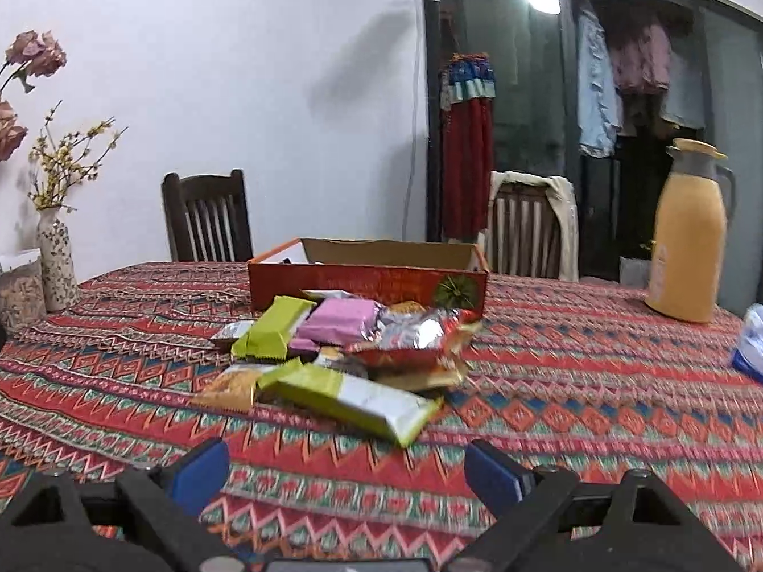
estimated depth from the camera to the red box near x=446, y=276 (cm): 51.1
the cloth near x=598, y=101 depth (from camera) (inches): 74.2
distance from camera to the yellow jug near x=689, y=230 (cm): 49.4
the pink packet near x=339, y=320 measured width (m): 0.073
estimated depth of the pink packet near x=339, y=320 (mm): 438
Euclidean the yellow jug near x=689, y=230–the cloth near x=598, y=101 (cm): 209.9
